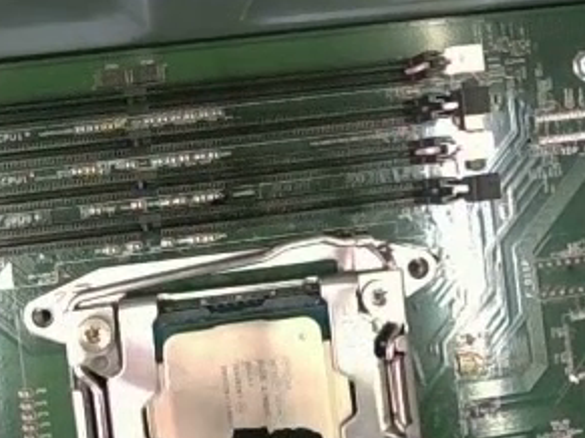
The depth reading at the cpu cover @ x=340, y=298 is 19.8 centimeters.
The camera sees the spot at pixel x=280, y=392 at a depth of 19.5 centimeters.
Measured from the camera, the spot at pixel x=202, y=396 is 19.2 centimeters away.
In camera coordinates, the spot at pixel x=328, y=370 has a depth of 19.8 centimeters.
